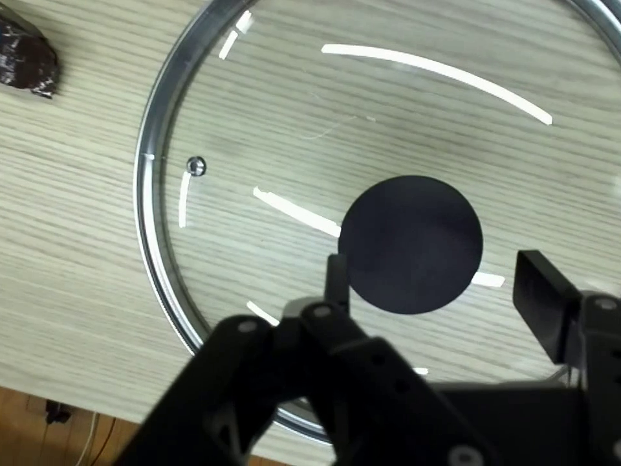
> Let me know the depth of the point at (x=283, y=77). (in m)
0.245 meters.
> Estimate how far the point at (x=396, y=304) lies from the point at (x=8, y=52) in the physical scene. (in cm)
22.0 centimeters.
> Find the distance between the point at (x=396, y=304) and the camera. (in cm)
16.9 centimeters.
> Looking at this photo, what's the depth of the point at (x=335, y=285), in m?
0.140 meters.
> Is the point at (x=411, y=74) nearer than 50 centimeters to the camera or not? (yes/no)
Yes.
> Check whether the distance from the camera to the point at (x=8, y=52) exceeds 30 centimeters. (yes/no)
No.
